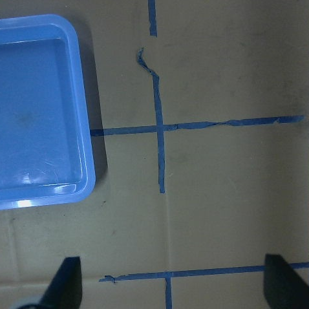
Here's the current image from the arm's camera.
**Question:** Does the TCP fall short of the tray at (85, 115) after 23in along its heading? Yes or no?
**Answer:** No

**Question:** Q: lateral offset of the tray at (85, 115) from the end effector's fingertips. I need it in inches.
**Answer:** Left by 4.0in

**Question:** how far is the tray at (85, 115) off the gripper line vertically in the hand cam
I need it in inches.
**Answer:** Up by 3.5in

